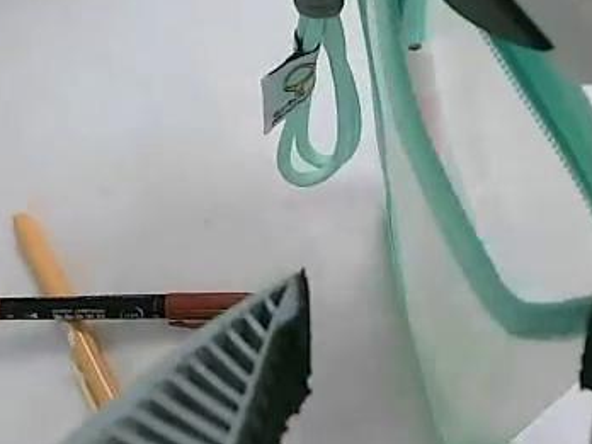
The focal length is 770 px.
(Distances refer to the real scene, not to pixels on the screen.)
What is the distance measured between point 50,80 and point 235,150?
4.57 inches

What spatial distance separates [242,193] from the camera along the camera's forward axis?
368mm

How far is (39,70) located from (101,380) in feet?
0.56

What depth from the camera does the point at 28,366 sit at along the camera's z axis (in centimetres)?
38.0

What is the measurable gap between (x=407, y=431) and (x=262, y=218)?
11.4 cm

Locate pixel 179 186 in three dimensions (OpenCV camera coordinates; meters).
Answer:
(-0.056, -0.018, 0.379)

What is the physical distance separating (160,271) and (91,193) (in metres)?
0.06

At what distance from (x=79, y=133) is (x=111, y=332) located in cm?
10.5

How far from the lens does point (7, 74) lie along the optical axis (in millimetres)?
424

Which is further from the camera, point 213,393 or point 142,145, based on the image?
point 142,145

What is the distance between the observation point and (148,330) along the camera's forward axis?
14.39 inches

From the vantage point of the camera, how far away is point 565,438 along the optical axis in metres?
0.30

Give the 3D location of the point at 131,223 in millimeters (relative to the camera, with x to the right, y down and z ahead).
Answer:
(-79, 0, 382)

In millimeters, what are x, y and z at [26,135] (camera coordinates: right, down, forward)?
(-140, -46, 411)

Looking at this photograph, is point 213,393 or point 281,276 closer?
point 213,393

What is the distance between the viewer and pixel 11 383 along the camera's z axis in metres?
0.38

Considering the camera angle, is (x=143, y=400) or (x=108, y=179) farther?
(x=108, y=179)

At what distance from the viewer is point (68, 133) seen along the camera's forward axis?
15.91 inches

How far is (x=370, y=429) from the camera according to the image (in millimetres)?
325

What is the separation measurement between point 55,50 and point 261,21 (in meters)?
0.12

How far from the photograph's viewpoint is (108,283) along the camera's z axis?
378 millimetres
